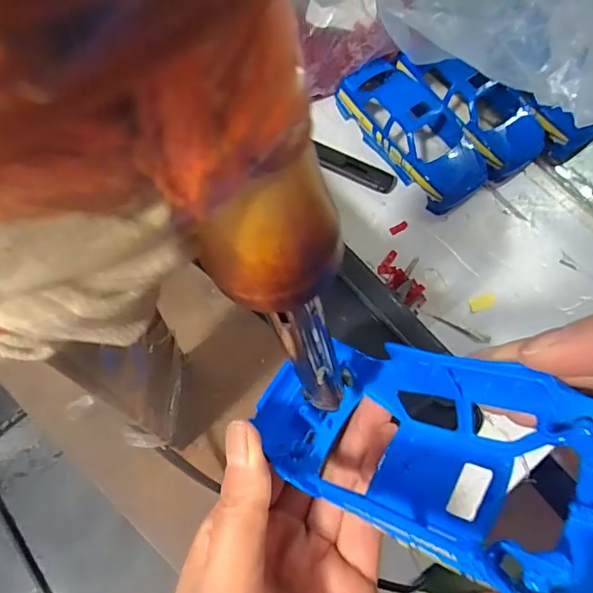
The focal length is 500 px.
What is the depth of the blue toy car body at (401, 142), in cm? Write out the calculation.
Opposite edges: (356, 70), (471, 195)
Real size ≈ 12.7 cm
Size in the image = √((471 − 356)² + (195 − 70)²) = 170 px
Distance = focal length × real size ÷ size in the image = 500 × 12.7 ÷ 170 = 37.4 cm
